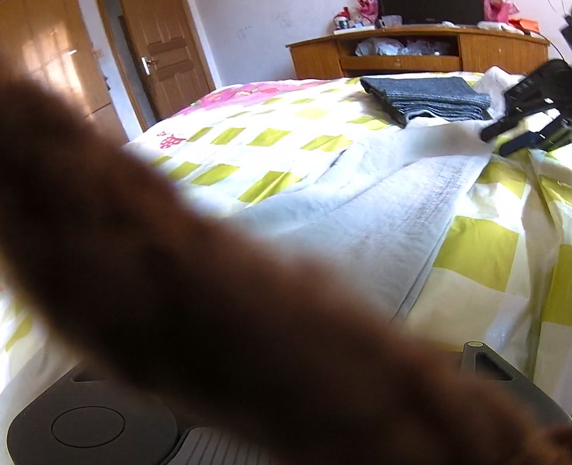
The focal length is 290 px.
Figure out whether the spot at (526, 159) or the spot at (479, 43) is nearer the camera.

the spot at (526, 159)

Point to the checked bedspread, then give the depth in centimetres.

(484, 256), 16 centimeters

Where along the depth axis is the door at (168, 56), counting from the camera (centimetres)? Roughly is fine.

221 centimeters

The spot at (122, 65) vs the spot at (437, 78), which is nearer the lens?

the spot at (437, 78)

